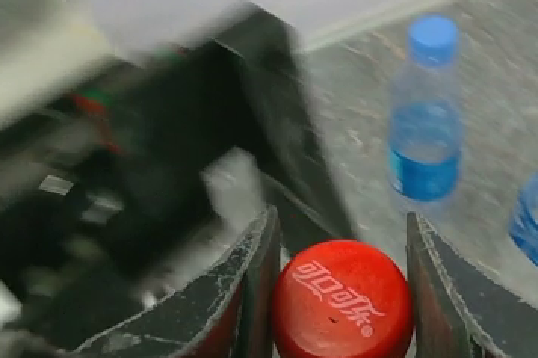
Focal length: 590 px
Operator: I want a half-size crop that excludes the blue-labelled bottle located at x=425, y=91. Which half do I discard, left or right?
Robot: right
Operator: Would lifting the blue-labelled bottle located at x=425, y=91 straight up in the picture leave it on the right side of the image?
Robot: yes
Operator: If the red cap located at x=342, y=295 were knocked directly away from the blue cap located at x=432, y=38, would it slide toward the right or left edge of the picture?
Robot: left
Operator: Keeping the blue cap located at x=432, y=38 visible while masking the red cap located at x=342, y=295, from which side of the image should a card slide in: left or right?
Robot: left
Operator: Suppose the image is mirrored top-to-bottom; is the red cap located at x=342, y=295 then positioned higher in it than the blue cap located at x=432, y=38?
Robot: yes
